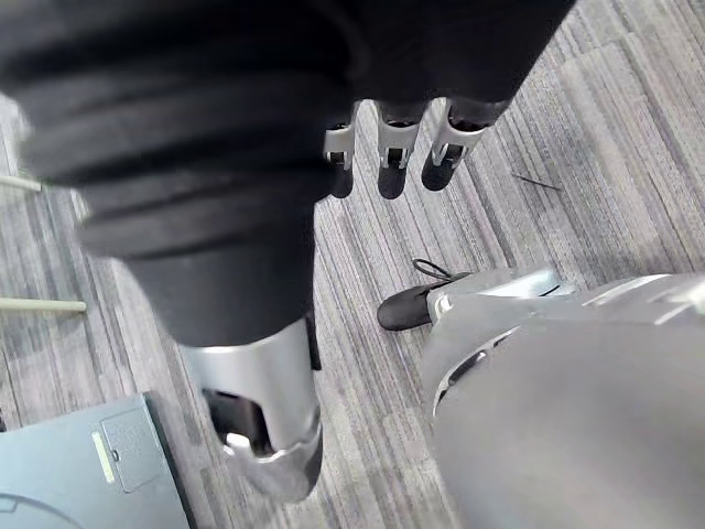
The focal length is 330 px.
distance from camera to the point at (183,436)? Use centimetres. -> 70.9 cm from the camera.
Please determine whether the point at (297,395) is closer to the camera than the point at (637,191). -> yep
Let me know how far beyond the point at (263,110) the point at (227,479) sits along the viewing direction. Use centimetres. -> 63.3 cm farther.
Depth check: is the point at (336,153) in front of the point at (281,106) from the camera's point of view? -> nope
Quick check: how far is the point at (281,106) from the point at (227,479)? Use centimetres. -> 80.3 cm
